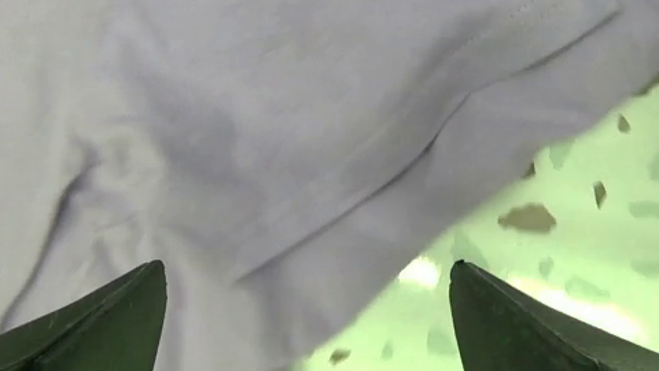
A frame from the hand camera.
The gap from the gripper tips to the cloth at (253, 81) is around 10.6cm.
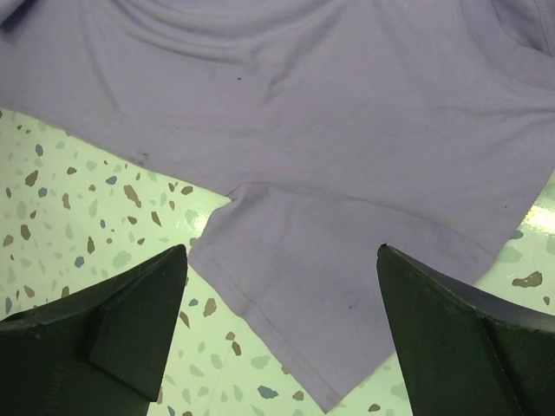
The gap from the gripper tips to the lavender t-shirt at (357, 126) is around 16.9cm.
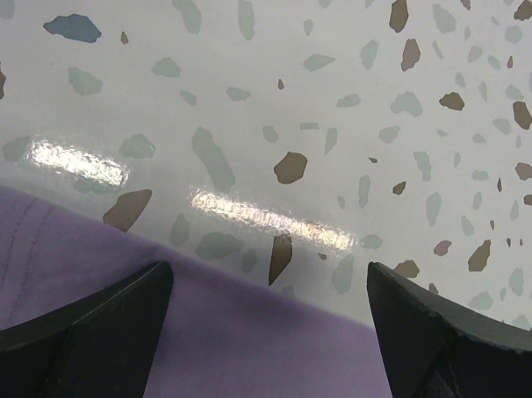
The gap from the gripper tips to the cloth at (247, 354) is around 4.9cm.
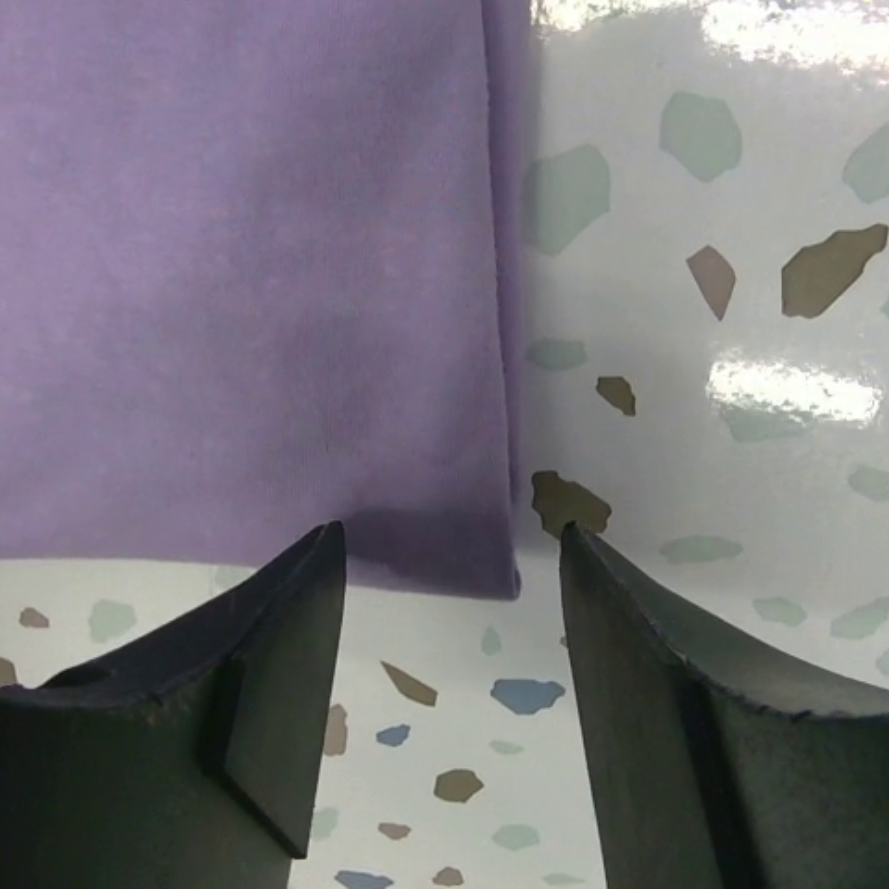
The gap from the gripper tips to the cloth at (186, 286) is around 7.4cm.
